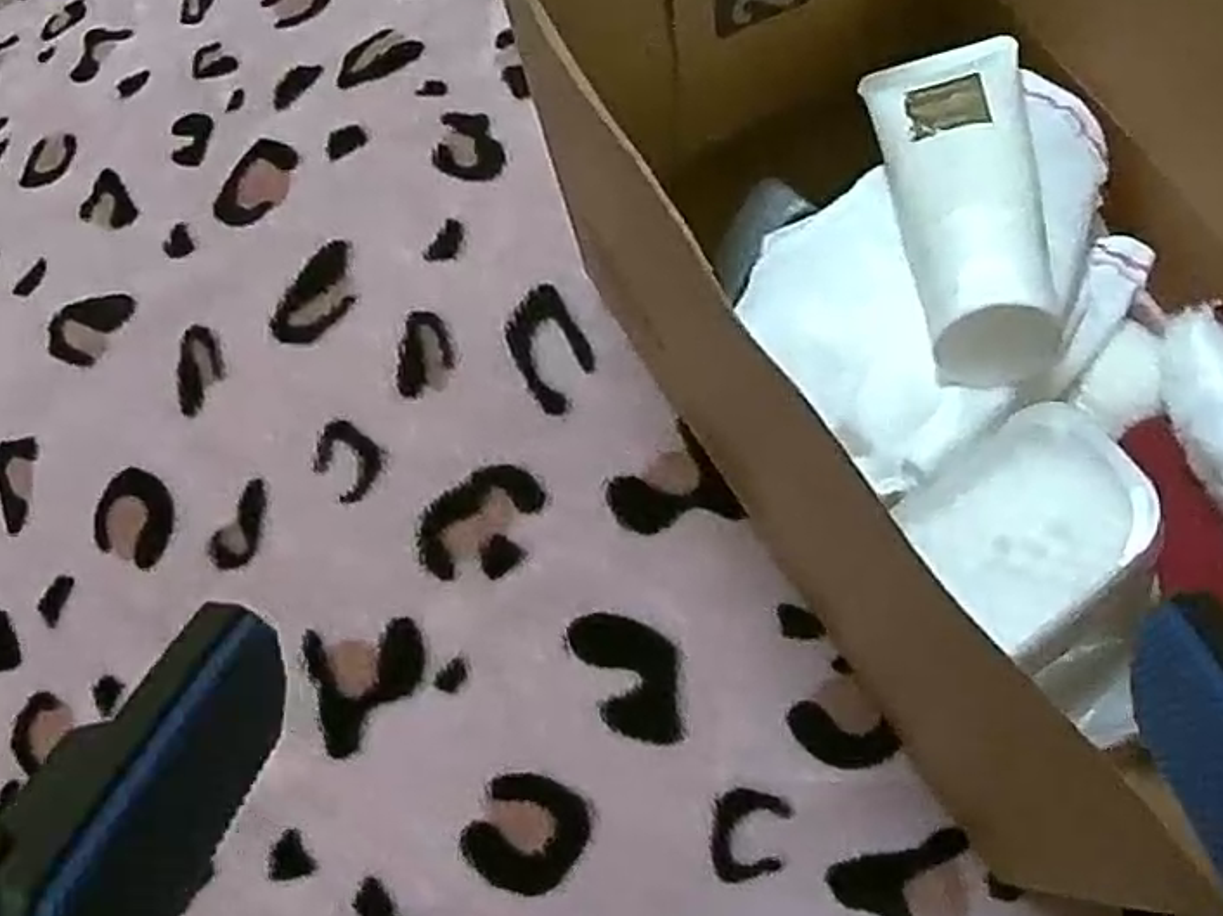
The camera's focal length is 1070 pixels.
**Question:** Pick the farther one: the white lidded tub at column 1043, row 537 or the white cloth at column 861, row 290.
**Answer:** the white cloth

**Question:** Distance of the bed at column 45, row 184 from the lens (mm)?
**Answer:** It's about 385 mm away.

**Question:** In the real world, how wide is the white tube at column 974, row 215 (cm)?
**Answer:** 3.4 cm

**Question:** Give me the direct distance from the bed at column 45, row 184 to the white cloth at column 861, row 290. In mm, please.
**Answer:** roughly 349 mm

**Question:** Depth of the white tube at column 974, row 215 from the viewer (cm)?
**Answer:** Maybe 23.0 cm.

